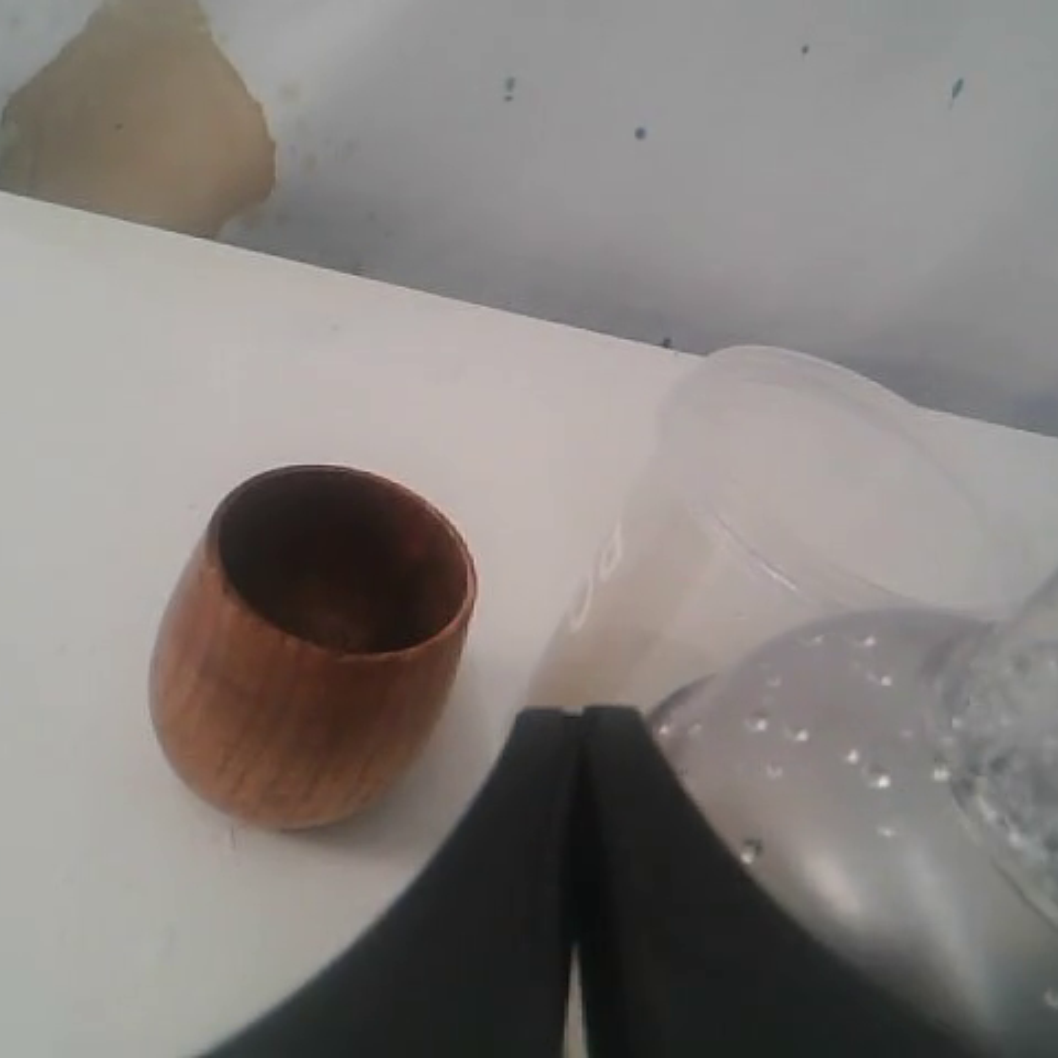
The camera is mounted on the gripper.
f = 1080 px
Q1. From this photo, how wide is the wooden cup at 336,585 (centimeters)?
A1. about 7.0 cm

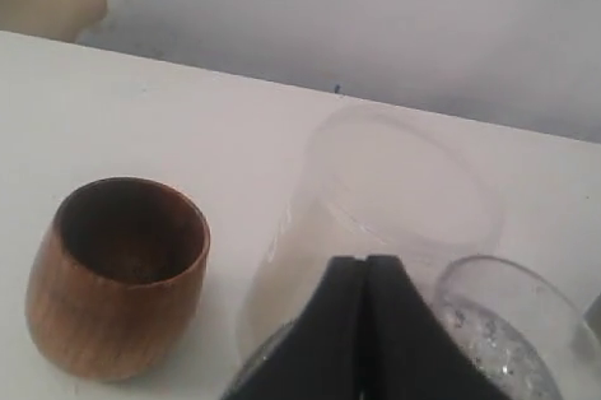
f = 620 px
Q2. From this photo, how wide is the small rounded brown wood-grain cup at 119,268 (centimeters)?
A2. about 7.1 cm

